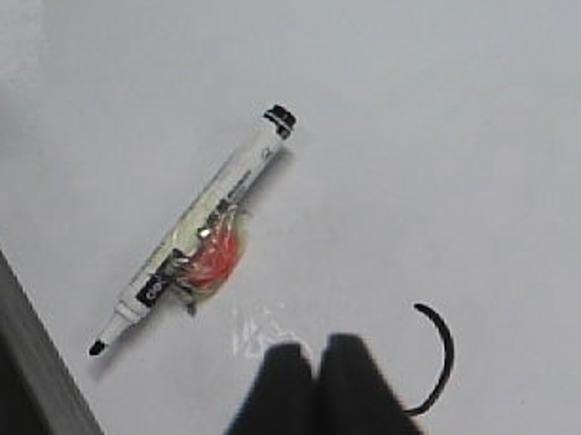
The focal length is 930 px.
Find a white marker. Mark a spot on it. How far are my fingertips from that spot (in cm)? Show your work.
Where the fingertips would meet: pixel (324, 409), depth ≈ 11.7 cm
White marker: pixel (238, 175), depth ≈ 42.1 cm
Forward = object depth − fingertip depth = 42.1 − 11.7 = 30.4 cm
Right of the fingertips ≈ -3.7 cm
Down from the fingertips ≈ -2.3 cm
Straight-line distance = √(forward² + right² + down²) = √(30.4² + (-3.7)² + (-2.3)²) = 30.7 cm
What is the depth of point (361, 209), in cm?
41.2
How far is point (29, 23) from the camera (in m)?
0.609
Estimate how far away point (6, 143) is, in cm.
55.1
